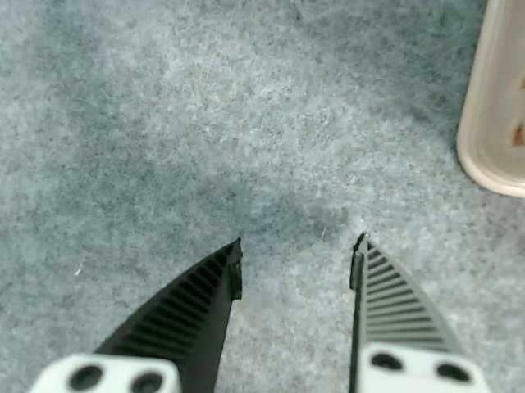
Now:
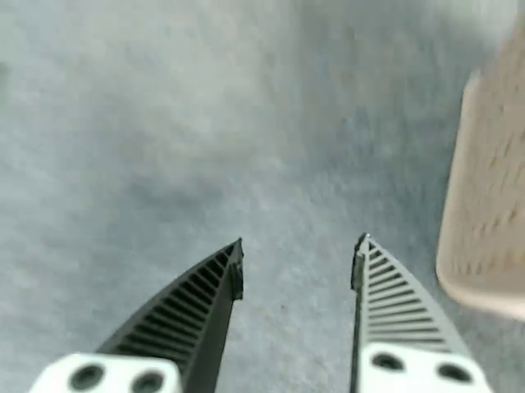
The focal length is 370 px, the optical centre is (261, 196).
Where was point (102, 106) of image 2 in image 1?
out of view
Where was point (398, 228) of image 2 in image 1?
[399, 74]
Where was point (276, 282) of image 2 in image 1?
[198, 182]
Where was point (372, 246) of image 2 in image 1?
on the gripper
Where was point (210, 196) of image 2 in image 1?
[74, 42]
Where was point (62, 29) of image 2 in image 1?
out of view
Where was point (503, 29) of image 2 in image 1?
out of view
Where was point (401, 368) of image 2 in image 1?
on the gripper
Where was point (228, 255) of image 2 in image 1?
on the gripper
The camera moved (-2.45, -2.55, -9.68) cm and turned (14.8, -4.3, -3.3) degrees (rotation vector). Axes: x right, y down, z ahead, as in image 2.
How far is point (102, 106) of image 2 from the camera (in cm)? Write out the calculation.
Same point in image 1: out of view, so can't triangulate
Estimated depth ~ 30.0 cm
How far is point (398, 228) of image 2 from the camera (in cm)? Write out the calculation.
Same point in image 1: (399, 74)
Lens distortion: small
Without the rotation = (399, 74) rotated by (-14.8, 4.3, 3.3) degrees = (428, 180)
Disparity in y = 180 - 228 = -48 px
Pixels from centre = 180 - 196 = -16 px
Depth = (focal length * move down - pixels from centre * move ahead) / disparity = (370 * (-2.55) - (-16) * (-9.68)) / (-48) = (-943.5 - 154.88) / (-48) = -1098.38 / (-48) = 22.9 cm
